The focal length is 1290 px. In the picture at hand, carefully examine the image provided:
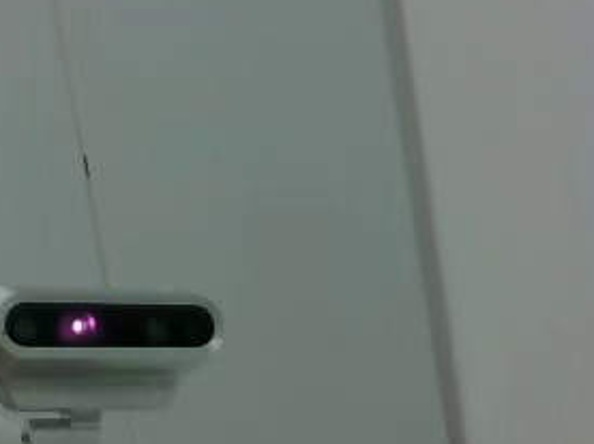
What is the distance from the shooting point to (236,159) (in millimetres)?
1517

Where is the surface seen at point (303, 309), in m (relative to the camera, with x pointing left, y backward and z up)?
(-0.008, -1.511, -0.102)

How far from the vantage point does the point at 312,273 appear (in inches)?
59.52

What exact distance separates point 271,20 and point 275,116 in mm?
110

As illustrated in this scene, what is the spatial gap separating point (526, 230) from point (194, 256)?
1.607 feet

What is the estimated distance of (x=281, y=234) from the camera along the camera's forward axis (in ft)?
4.966

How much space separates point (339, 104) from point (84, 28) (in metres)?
0.307

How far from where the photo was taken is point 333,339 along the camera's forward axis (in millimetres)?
1510

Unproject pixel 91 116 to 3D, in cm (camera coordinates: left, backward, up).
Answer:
(23.9, -151.0, 12.2)

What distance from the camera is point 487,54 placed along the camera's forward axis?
116.6 centimetres

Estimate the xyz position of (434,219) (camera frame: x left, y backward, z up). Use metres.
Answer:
(-0.144, -1.385, 0.002)

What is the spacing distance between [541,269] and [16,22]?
27.84 inches

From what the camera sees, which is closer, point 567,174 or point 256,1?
point 567,174

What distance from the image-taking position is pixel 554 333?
111.4 centimetres

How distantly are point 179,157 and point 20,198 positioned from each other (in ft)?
0.629

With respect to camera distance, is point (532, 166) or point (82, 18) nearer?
point (532, 166)

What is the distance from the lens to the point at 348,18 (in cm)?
152.5

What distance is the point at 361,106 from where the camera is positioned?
152.2cm

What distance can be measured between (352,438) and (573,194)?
56.6cm

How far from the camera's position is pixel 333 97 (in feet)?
4.993

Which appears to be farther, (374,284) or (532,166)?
(374,284)
